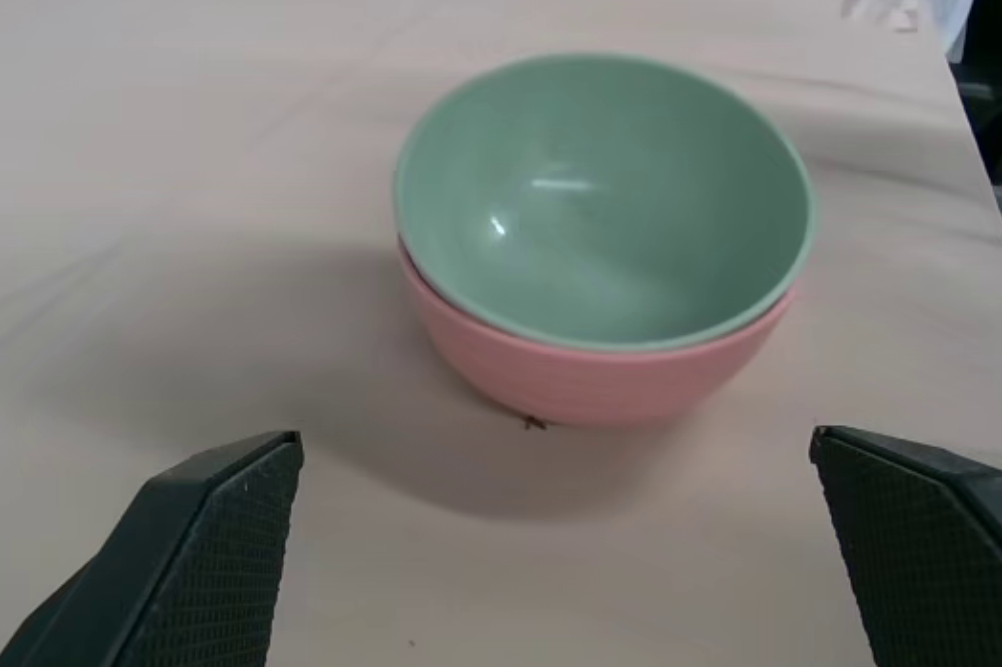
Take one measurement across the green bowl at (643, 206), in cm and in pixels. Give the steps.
Real size: about 12.9 cm
Opposite edges: (395, 184), (813, 222)
Size in pixels = sqrt((813 - 395)^2 + (222 - 184)^2) = 420 px
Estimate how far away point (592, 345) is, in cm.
20.6
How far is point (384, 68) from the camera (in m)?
0.502
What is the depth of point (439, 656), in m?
0.199
